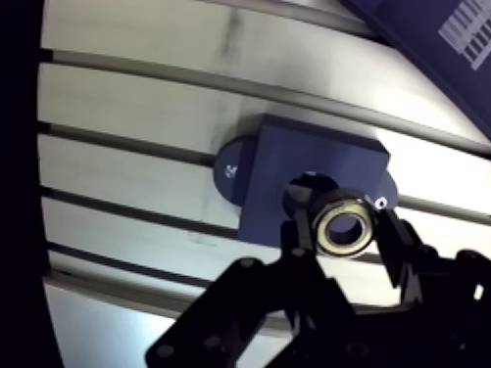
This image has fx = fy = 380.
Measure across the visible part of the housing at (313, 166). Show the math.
Actual size ≈ 10.1 cm
Endpoints: (224, 198), (380, 142)
Apparent size = √((380 − 224)² + (198 − 142)²) = 166 px
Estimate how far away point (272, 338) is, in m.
0.287
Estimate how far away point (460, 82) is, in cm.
20.5
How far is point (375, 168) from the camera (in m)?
0.210
